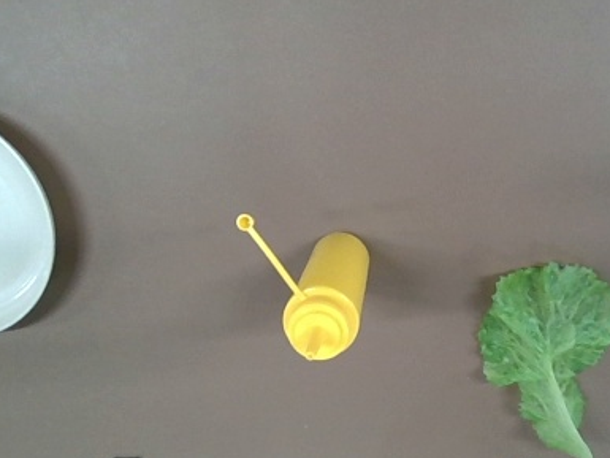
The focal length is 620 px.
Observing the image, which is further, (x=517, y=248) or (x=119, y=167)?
(x=119, y=167)

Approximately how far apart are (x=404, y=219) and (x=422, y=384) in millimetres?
149

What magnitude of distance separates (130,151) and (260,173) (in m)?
0.107

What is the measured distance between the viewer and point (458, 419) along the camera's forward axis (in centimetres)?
52.9

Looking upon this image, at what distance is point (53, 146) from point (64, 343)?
0.574 feet

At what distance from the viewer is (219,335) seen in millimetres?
542

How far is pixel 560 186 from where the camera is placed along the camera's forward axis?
466 mm

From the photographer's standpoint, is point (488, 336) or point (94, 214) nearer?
point (488, 336)

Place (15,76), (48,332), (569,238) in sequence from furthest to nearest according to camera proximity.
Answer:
(48,332) → (15,76) → (569,238)

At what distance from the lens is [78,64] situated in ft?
1.647

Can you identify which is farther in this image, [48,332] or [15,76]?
[48,332]

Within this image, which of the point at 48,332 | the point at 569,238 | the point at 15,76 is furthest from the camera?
the point at 48,332

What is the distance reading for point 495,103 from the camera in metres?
0.459

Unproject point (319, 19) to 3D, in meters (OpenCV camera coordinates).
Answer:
(0.012, -0.156, 0.465)

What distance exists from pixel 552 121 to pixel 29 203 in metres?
0.424

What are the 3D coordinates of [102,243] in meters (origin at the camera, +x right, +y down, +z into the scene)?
(-0.169, 0.013, 0.537)

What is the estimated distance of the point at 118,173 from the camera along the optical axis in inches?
20.44

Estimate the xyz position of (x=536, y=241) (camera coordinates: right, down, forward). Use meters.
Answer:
(0.187, 0.010, 0.480)

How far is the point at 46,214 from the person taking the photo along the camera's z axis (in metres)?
0.514

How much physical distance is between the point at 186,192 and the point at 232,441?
0.765 ft

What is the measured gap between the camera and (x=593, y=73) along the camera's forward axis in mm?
442

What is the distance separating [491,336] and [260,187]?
227mm

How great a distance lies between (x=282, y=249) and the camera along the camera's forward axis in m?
0.513
